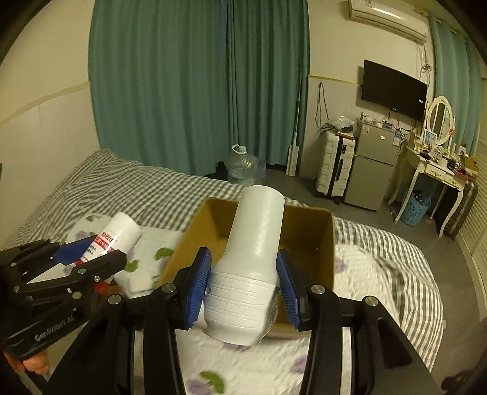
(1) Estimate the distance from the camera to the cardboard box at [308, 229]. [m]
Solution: around 0.312 metres
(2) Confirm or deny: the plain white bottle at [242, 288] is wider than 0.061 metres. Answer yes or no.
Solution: no
